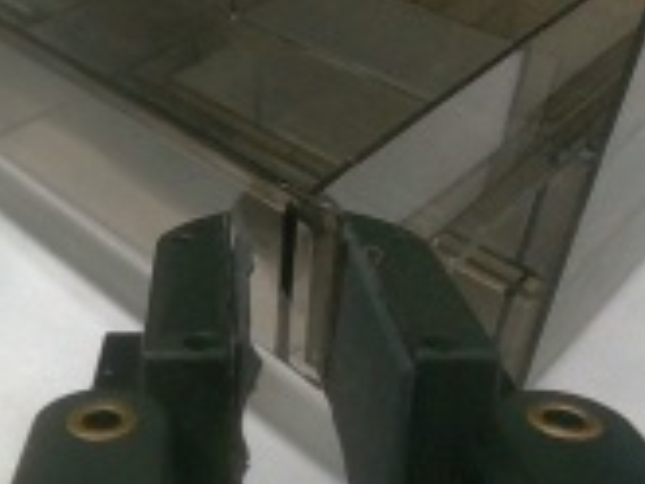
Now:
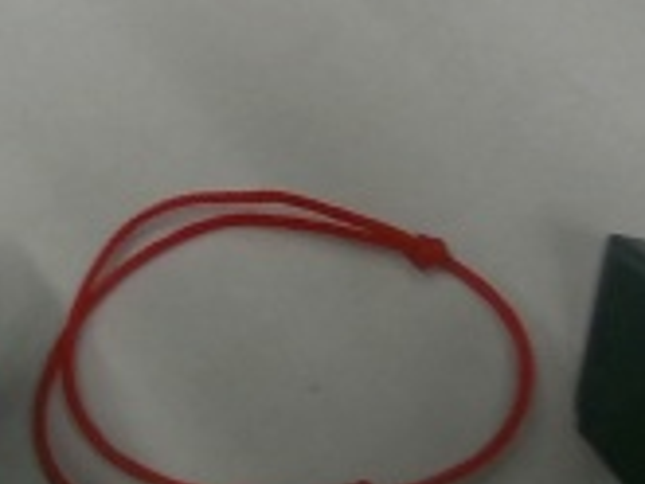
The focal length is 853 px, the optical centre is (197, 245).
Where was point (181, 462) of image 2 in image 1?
out of view
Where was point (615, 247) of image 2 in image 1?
on the gripper
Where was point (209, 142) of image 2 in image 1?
out of view
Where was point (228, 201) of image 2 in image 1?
out of view
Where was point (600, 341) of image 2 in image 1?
on the gripper
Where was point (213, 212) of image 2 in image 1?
out of view
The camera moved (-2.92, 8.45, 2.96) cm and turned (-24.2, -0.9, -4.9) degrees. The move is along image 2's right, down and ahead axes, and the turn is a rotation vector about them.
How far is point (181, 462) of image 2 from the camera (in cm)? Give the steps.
In image 1: out of view, so can't triangulate
Depth by eye: about 10.1 cm
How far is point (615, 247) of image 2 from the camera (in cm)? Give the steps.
In image 1: it moves with the camera, so can't triangulate
Depth by eye: about 8.6 cm
